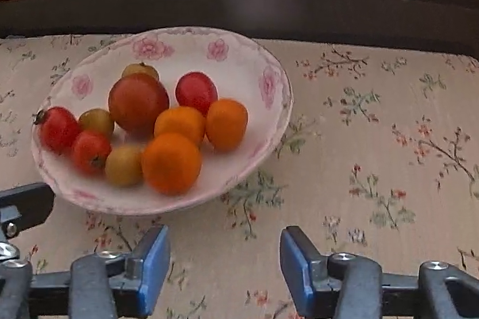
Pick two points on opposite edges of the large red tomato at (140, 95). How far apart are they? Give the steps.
Physical span ≈ 4.0 cm
Edge pixels: (122, 127), (152, 76)
Apparent span = √((152 - 122)² + (127 - 76)²) = 59 px
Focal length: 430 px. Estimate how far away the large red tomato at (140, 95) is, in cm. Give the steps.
Depth = focal length · physical span / apparent span = 430 · 4.0 / 59 = 29.2 cm
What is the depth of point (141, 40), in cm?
34.3
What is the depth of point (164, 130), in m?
0.266
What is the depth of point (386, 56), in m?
0.333
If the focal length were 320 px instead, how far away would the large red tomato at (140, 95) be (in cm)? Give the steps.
Depth = focal length · physical span / apparent span = 320 · 4.0 / 59 = 21.7 cm
